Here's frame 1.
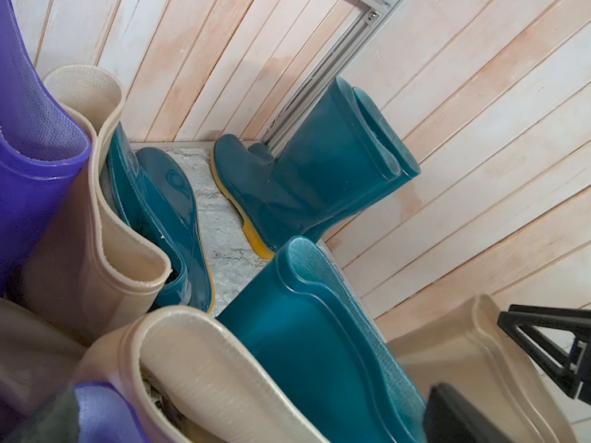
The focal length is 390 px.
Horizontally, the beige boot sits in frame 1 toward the left.
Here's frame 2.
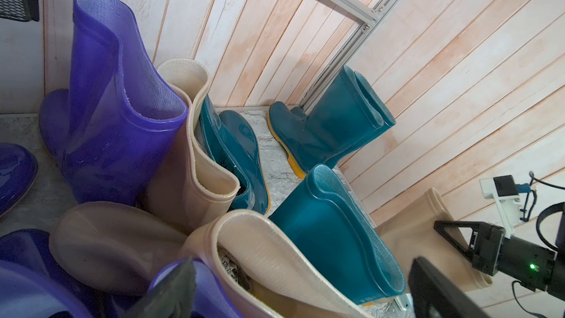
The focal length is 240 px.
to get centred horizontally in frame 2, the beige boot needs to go left.
